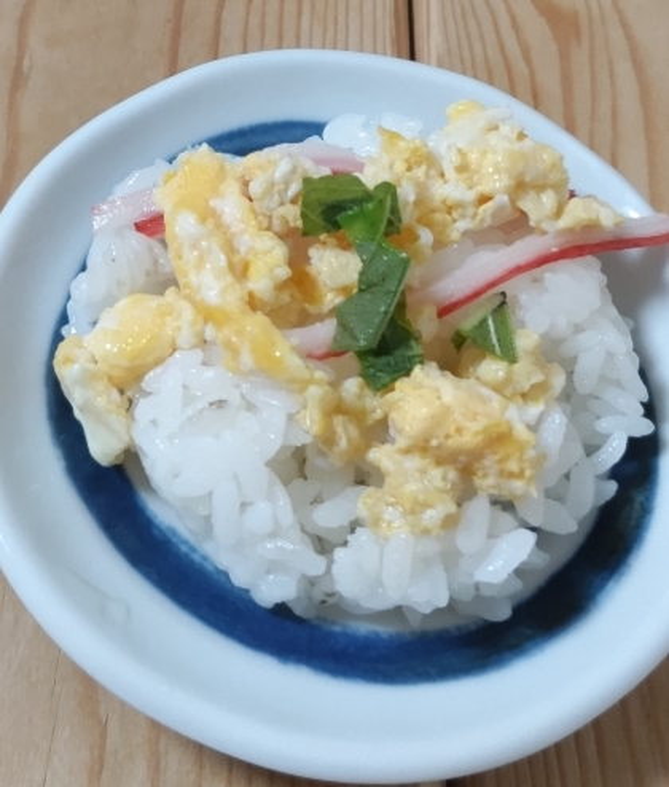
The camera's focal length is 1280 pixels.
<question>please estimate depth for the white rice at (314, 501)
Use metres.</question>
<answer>The depth is 0.175 m.</answer>
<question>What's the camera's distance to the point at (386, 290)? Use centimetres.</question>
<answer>About 16.4 cm.</answer>
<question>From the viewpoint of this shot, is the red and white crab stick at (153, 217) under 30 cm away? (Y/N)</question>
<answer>Y.</answer>
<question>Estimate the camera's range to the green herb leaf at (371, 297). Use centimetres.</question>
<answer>Around 16.5 cm.</answer>
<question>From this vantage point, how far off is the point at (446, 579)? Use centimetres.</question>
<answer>Estimated at 16.8 cm.</answer>
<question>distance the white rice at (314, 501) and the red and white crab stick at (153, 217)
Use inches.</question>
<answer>That's roughly 1.8 in.</answer>
